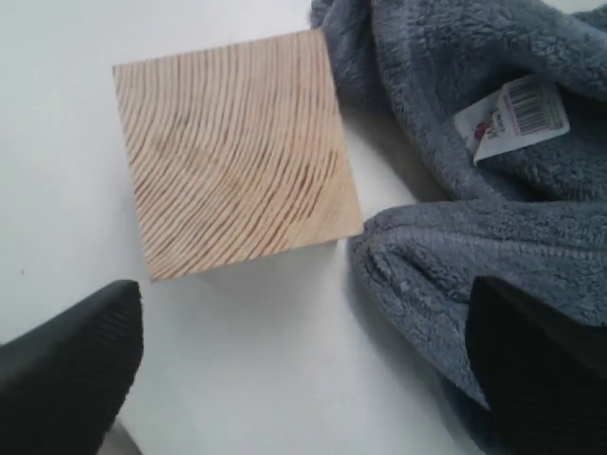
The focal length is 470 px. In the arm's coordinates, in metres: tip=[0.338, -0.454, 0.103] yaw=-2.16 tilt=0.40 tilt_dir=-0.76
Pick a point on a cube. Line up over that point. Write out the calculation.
Cube: pixel (236, 152)
Where the gripper would land: (288, 275)
Error right in the image ≈ -0.023 m
Error up in the image ≈ 0.054 m
Image right, in the arm's axes = (cos(yaw), sin(yaw)) = (cos(-2.16), sin(-2.16)) = (-0.556, -0.831)
Image up, in the arm's axes = (-sin(yaw), cos(yaw)) = (0.831, -0.556)
Move = error right × image right + error up × image up = -0.023 × (-0.556, -0.831) + 0.054 × (0.831, -0.556) = (0.058, -0.011) m
Goal = tip + move = (0.338, -0.454) + (0.058, -0.011) = (0.396, -0.465) m
Length of the move = √(0.058² + (-0.011)²) = 0.059 m
Lined up before moving (within 0.02 m)? 0.059 ≥ 0.02, so no
